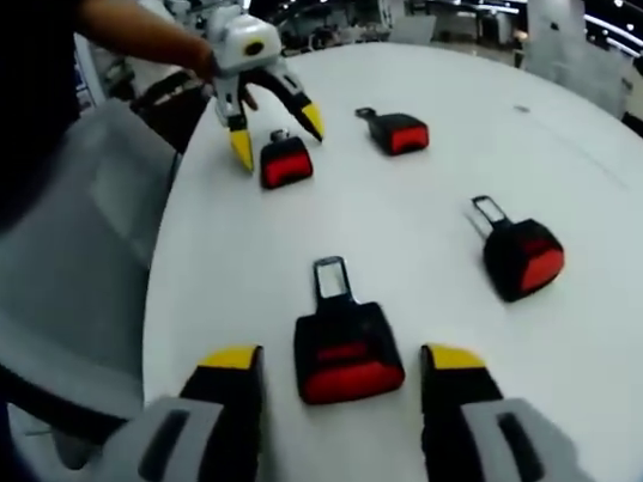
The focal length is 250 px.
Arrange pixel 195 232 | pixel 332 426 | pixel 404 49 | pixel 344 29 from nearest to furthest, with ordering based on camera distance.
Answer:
pixel 332 426, pixel 195 232, pixel 404 49, pixel 344 29

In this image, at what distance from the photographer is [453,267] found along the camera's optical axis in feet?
0.489

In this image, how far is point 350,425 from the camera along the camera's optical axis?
0.101 metres

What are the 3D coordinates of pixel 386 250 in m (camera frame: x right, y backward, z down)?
(0.045, -0.170, 0.007)

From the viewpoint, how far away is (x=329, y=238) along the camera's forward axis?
0.189 metres

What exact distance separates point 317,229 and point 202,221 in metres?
0.127

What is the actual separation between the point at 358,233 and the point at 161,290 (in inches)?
6.99

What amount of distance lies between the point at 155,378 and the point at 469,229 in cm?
25.9

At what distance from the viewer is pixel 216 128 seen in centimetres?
46.3

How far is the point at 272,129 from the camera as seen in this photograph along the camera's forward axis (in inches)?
14.53

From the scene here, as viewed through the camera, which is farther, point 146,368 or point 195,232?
point 195,232

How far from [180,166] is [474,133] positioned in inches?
17.71

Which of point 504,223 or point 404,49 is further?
point 404,49

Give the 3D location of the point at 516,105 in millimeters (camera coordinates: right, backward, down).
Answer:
(370, -320, -258)

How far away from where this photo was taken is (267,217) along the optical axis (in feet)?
0.727

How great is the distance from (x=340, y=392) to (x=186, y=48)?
1.368ft

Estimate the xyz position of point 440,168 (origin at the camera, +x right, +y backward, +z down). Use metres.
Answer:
(0.116, -0.221, -0.072)

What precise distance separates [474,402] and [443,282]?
3.62 inches

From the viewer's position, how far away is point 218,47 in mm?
202

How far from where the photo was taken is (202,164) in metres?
0.342

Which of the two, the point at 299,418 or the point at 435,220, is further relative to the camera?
the point at 435,220

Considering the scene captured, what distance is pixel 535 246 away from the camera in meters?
0.109

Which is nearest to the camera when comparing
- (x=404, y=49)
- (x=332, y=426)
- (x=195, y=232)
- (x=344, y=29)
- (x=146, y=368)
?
(x=332, y=426)
